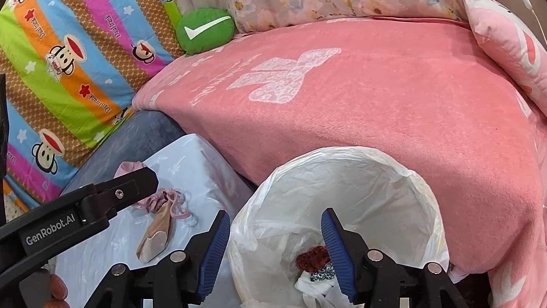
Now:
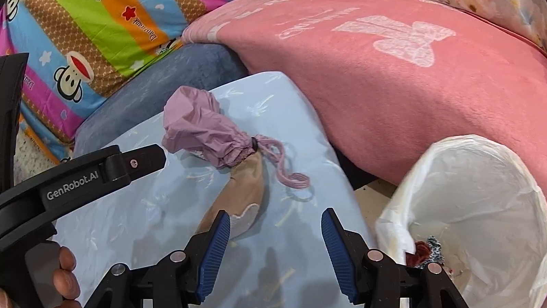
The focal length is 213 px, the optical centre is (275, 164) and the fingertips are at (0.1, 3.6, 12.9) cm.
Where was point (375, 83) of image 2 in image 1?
[251, 128]
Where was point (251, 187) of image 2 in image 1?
[159, 222]
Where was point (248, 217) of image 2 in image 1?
[158, 240]
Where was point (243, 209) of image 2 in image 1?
[154, 235]
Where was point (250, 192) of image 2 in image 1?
[158, 225]
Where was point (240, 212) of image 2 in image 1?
[152, 237]
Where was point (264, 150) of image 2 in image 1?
[169, 199]
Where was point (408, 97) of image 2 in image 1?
[274, 133]
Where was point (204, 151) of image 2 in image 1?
[140, 205]
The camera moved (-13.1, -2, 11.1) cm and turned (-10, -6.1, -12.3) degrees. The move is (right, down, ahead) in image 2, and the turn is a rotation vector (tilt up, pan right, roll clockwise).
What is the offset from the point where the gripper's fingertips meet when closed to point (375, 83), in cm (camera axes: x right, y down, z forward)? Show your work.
Same point in image 1: (251, 128)
Lens distortion: too large to triangulate
Depth by eye ≈ 27.9 cm
Right of the camera ≈ 15.0 cm
Down from the camera ≈ -12.1 cm
Offset = (right, down, depth) - fingertips = (15.0, -12.1, 27.9) - (0.1, 3.6, 12.9) = (14.9, -15.7, 15.0) cm
Between the fingers? no
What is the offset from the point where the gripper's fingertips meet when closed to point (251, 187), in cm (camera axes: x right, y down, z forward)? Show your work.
Same point in image 1: (159, 222)
Lens distortion: too large to triangulate
Depth by eye ≈ 19.3 cm
Right of the camera = (x - centre x) * depth / focal length = (251 - 275) * 19.3 / 213 = -2.2 cm
Down from the camera = (y - centre y) * depth / focal length = (187 - 164) * 19.3 / 213 = 2.1 cm
Offset = (right, down, depth) - fingertips = (-2.2, 2.1, 19.3) - (0.1, 3.6, 12.9) = (-2.3, -1.5, 6.4) cm
Between the fingers? no
